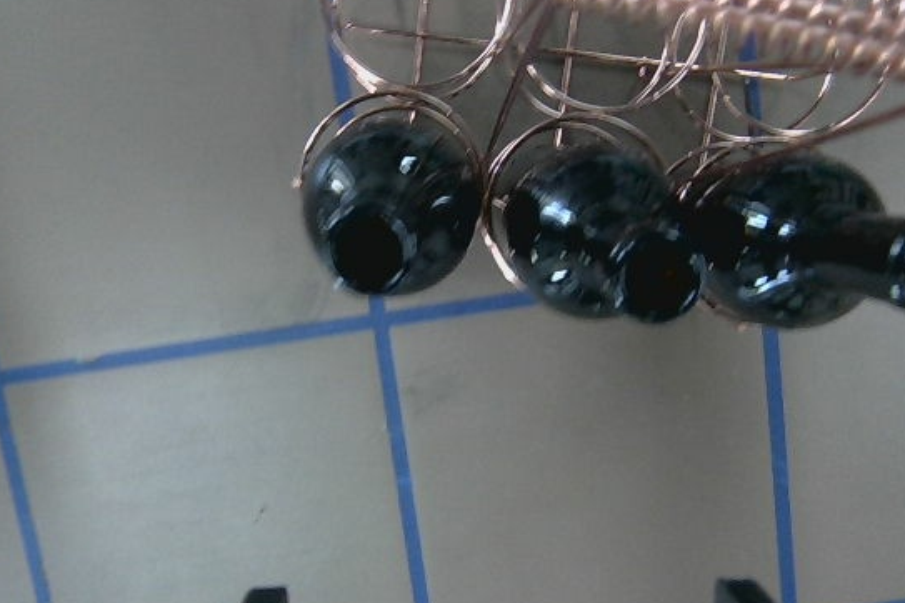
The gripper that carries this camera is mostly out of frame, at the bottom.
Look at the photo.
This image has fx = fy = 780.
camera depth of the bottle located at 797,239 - 29.0 centimeters
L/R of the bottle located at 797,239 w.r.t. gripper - right
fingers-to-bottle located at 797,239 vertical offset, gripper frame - 7.4 centimeters up
